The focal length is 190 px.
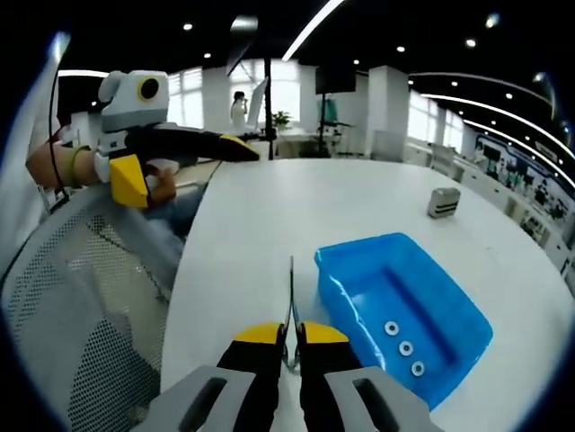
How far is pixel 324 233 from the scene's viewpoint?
294 millimetres

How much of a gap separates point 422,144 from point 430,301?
5.562 metres

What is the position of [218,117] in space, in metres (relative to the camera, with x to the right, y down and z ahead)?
(-1.553, -2.454, 3.409)

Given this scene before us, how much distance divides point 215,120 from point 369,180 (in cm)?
411.8

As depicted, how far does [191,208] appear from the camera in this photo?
33.40 inches

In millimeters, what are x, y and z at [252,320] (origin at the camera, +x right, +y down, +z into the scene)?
(-37, 88, 168)

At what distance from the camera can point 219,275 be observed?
0.711ft

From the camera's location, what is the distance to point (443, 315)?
131mm

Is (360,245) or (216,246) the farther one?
(216,246)

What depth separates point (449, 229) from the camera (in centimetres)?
30.8

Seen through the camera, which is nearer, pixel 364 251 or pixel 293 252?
pixel 364 251

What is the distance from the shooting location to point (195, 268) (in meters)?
0.225

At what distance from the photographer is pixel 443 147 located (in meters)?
1.815

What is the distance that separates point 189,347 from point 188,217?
0.816 meters

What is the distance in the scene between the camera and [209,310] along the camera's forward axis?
0.175 meters

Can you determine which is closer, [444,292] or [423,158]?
[444,292]

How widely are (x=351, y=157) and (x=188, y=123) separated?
3766mm

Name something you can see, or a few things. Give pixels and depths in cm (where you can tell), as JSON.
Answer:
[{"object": "container", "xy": [431, 298], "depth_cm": 15.0}, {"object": "mesh chair", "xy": [91, 315]}, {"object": "tweezers", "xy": [292, 290]}]
